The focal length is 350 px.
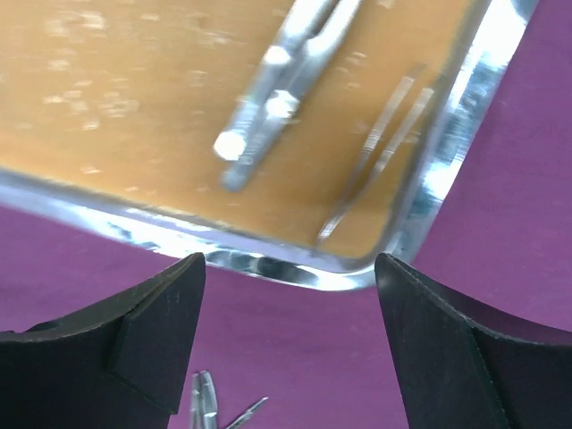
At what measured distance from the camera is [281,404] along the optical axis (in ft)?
0.877

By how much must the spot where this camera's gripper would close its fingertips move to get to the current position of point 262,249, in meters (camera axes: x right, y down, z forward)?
(-0.015, -0.002, 0.041)

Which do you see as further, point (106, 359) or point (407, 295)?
point (407, 295)

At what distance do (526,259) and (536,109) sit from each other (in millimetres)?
78

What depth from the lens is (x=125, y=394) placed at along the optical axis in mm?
79

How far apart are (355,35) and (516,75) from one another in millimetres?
67

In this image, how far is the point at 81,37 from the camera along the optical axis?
0.153 metres

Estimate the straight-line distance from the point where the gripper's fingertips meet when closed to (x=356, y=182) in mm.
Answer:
52

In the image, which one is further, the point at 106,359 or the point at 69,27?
the point at 69,27

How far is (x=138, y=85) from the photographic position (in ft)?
0.526

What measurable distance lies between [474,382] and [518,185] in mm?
125

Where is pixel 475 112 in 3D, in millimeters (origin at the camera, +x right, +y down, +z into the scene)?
(74, -44, 141)

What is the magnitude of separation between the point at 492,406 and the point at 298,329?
0.166 metres

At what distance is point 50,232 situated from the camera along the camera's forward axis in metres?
0.214

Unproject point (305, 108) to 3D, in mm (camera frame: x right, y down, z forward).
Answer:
(5, -50, 156)

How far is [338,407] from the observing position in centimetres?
25.9

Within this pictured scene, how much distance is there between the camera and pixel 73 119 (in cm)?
17.3

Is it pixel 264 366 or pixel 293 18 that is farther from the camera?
pixel 264 366

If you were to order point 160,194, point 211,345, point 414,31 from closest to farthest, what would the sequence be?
point 414,31
point 160,194
point 211,345

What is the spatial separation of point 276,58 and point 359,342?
0.565 feet

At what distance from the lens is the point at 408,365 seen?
10.9 cm

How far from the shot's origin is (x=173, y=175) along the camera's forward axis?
0.181m

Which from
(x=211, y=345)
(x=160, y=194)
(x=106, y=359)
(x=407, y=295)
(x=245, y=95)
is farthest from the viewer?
(x=211, y=345)

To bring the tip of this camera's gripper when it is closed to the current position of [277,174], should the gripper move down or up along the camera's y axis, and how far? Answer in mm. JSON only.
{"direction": "up", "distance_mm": 40}

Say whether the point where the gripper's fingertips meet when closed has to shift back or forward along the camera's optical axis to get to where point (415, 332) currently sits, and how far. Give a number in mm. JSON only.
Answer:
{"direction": "back", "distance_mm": 47}

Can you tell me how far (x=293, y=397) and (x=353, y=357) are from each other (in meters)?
0.065

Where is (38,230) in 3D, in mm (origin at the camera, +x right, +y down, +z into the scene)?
(-156, 6, 214)
